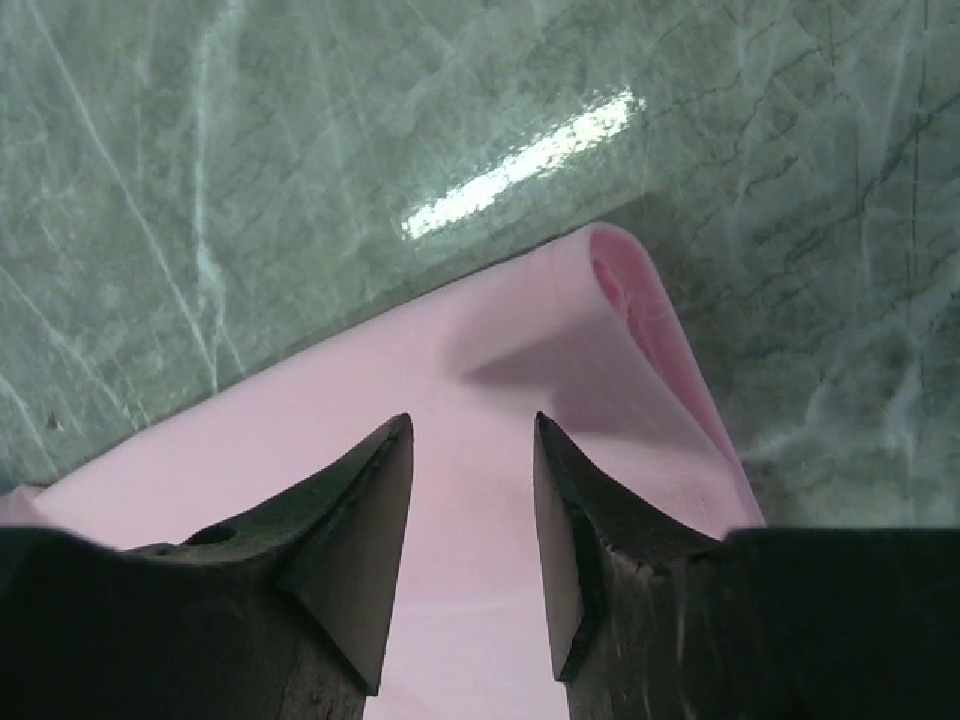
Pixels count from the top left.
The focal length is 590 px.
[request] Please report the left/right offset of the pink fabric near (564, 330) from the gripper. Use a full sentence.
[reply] The left/right displacement of the pink fabric near (564, 330) relative to the tool tip is 2.2 cm to the right.
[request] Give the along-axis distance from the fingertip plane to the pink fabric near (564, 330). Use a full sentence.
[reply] The approach-axis offset between the TCP and the pink fabric near (564, 330) is 1.2 cm.
